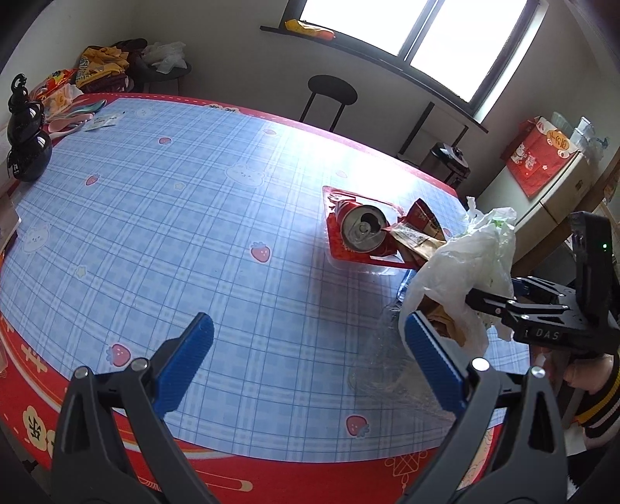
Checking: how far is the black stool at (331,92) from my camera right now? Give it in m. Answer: I'd estimate 0.952 m.
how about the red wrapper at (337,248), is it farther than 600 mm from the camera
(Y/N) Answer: N.
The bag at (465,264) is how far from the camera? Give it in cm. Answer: 16.5 cm.
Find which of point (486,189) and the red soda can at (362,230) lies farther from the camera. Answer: Point (486,189) is further.
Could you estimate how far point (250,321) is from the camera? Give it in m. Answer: Estimated at 0.237 m.
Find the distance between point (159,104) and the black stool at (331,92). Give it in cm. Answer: Straight line: 80.5 cm.
